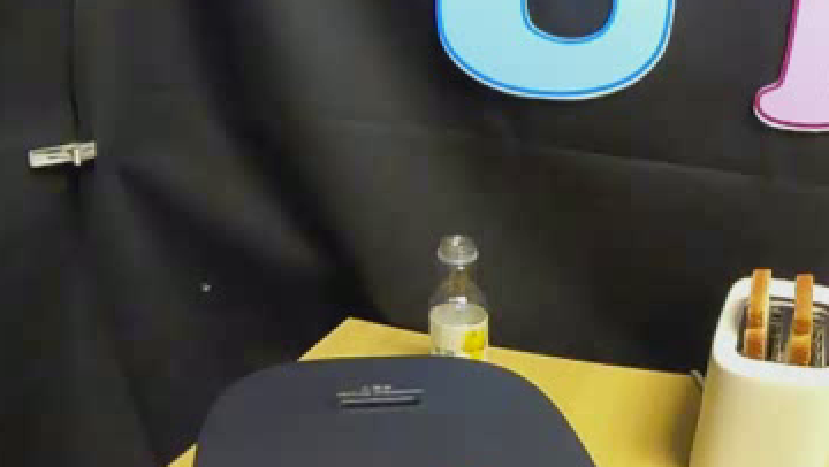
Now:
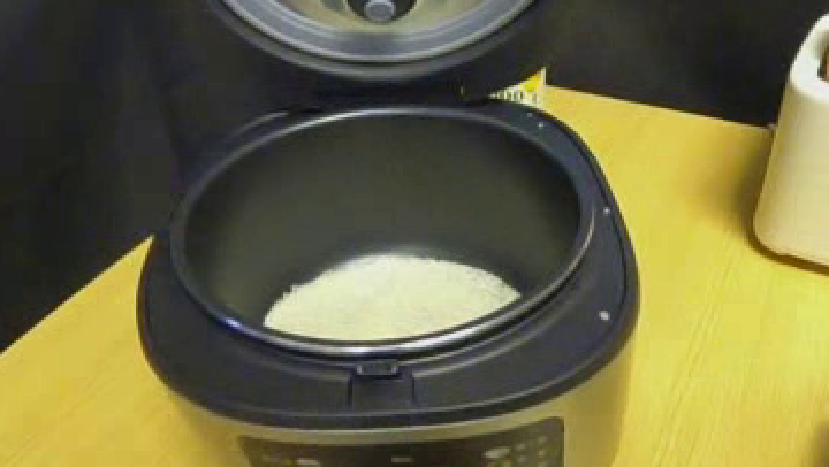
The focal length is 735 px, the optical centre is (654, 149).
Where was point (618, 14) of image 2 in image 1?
[551, 278]
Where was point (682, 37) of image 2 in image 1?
[612, 297]
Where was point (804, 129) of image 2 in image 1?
[728, 392]
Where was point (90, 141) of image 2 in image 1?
[51, 365]
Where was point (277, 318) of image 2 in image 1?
out of view
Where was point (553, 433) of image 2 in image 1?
out of view
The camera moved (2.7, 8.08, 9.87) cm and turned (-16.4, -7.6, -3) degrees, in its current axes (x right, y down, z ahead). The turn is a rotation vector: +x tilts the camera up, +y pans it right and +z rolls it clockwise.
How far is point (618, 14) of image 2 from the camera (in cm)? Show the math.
In image 1: (551, 278)
Lens distortion: too large to triangulate
Depth by eye ≈ 82.5 cm
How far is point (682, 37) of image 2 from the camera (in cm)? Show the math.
In image 1: (612, 297)
Lens distortion: too large to triangulate
Depth by eye ≈ 82.4 cm
